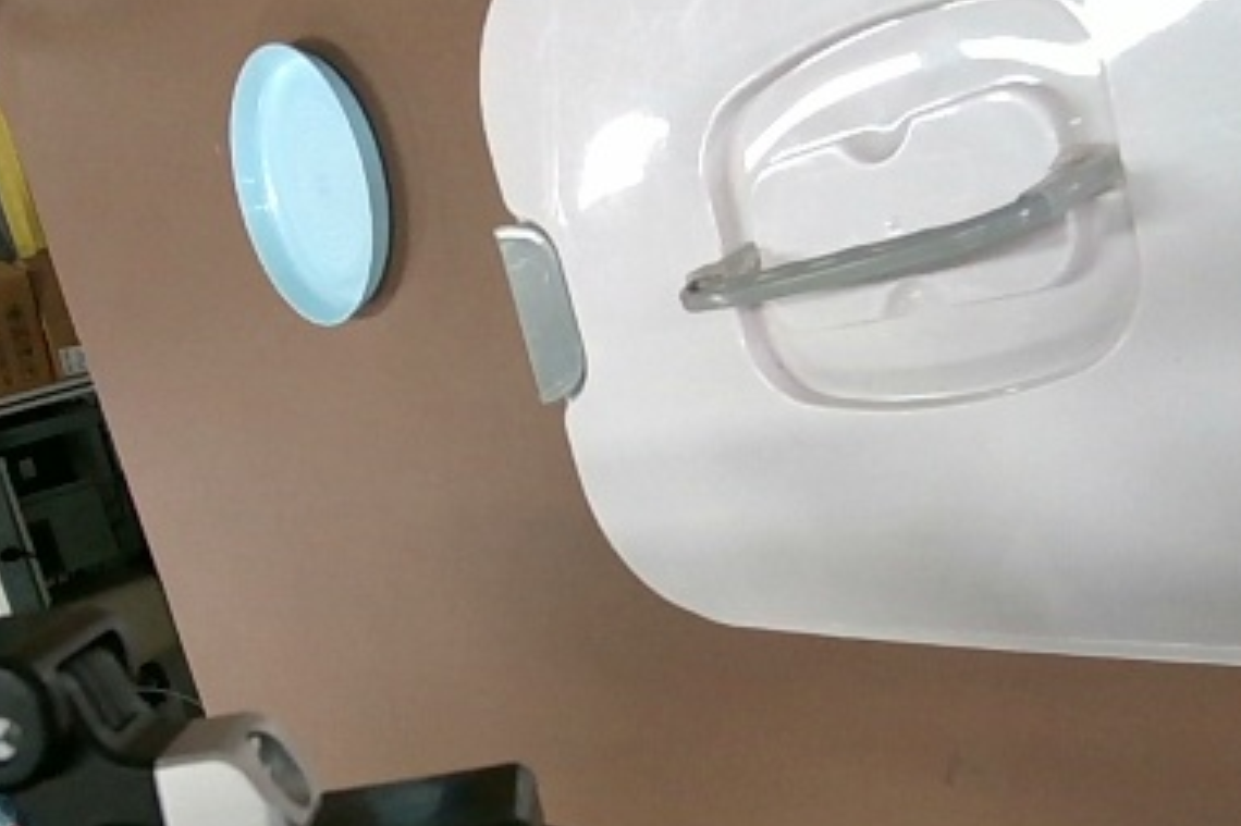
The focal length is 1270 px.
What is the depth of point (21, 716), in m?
0.161
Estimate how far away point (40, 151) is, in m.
1.298
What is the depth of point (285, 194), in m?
0.877
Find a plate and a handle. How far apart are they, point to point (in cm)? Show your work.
Plate: at (308, 168), depth ≈ 83.7 cm
Handle: at (736, 282), depth ≈ 33.8 cm
Difference in the image plane ≈ 27.1 cm
Depth difference = 83.7 - 33.8 = 49.9 cm
Total distance = sqrt(difference in the image plane^2 + depth difference^2) = sqrt(27.1^2 + 49.9^2) = 56.8 cm
